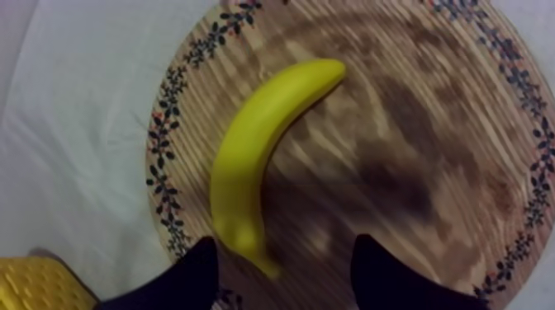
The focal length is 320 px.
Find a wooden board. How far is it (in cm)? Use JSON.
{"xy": [412, 124], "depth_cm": 20.9}
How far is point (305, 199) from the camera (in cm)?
23.1
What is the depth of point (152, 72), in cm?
26.0
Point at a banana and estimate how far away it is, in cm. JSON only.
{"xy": [255, 148], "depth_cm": 21.8}
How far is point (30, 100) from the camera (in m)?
0.31
